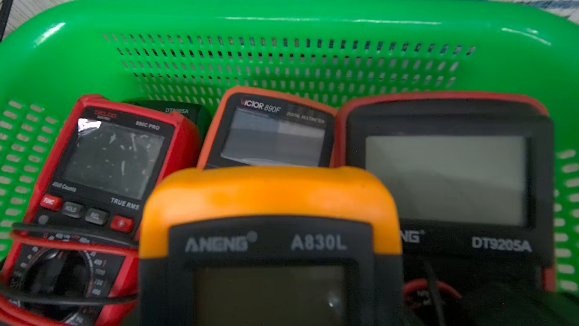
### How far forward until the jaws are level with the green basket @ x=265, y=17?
approx. 11.8 cm

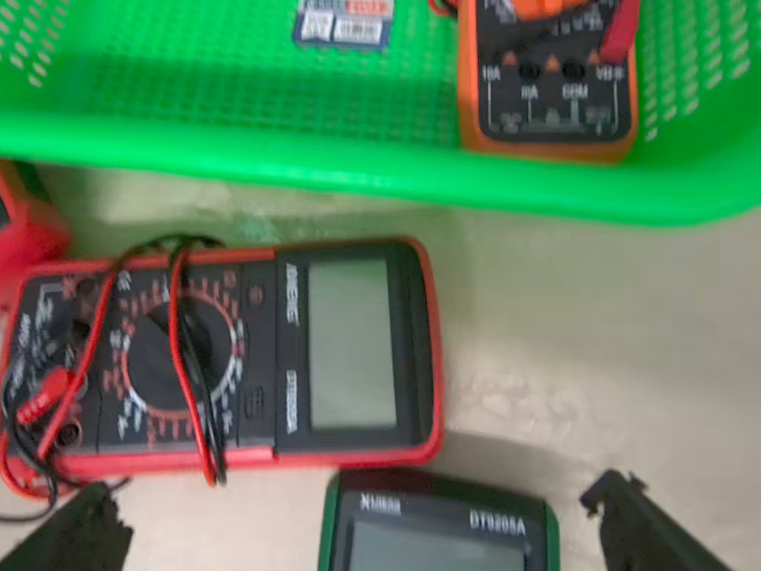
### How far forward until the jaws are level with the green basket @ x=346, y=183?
approx. 8.3 cm

